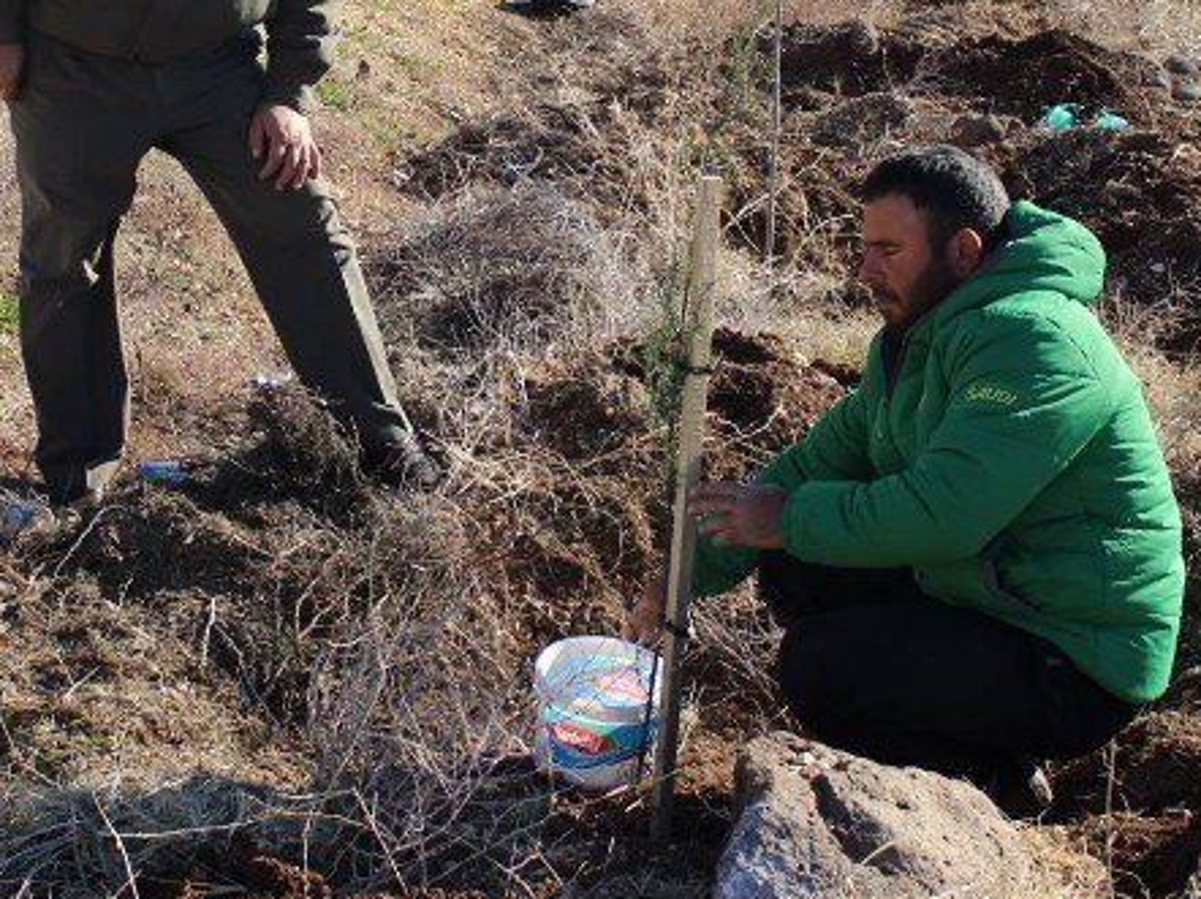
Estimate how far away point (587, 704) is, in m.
3.947
